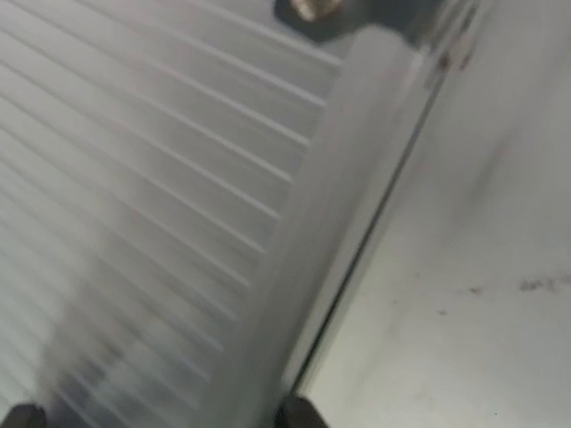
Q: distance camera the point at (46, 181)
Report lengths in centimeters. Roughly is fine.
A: 9 cm
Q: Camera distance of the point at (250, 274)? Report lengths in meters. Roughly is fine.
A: 0.08 m
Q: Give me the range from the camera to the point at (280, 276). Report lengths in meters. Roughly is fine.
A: 0.08 m
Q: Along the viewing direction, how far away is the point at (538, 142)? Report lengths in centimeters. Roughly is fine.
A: 12 cm
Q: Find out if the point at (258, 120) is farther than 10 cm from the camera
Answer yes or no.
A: no
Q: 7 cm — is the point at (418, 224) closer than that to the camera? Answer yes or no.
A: no
